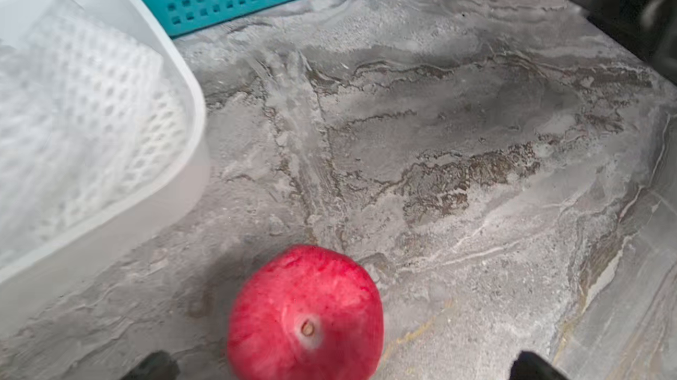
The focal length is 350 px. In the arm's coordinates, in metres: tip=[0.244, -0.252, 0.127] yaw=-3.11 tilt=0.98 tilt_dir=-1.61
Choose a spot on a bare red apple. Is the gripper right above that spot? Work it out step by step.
Bare red apple: at (306, 332)
Spot straight below the gripper: (333, 379)
Offset right in the image ≈ -0.011 m
Offset up in the image ≈ 0.016 m
Image right, in the arm's axes = (cos(yaw), sin(yaw)) = (cos(-3.11), sin(-3.11)) = (-1.000, -0.032)
Image up, in the arm's axes = (-sin(yaw), cos(yaw)) = (0.032, -1.000)
Move = offset right × image right + offset up × image up = -0.011 × (-1.000, -0.032) + 0.016 × (0.032, -1.000) = (0.012, -0.016) m
Goal = tip + move = (0.244, -0.252) + (0.012, -0.016) = (0.256, -0.268) m
Distance to move = √(0.012² + (-0.016)²) = 0.02000 m
Lined up (within 0.02 m)? 0.02000 ≥ 0.02, so no
